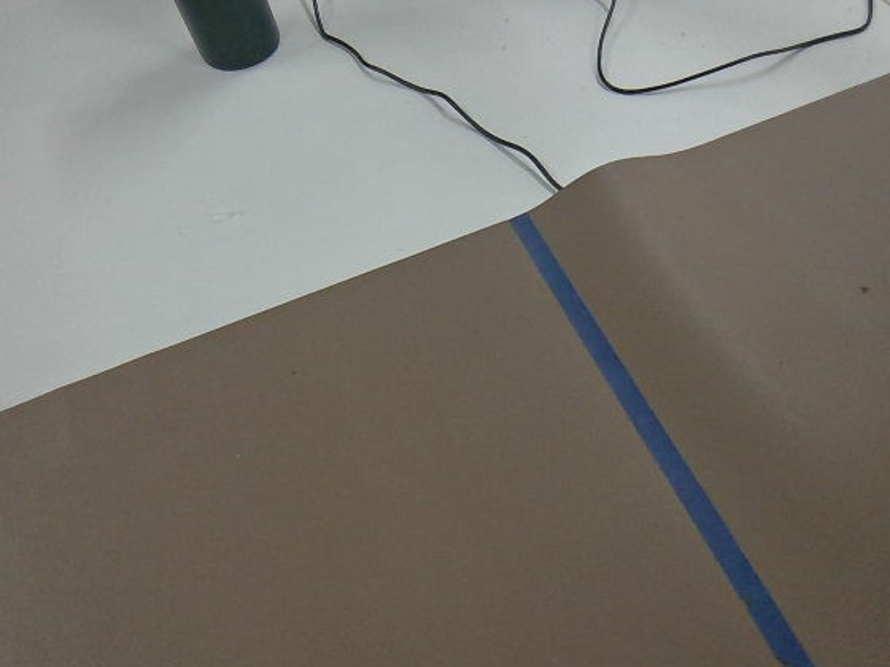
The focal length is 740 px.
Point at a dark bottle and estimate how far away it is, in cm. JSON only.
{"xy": [234, 29], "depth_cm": 61.0}
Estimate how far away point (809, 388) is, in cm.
30.9
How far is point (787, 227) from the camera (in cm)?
35.6
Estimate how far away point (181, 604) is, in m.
0.283
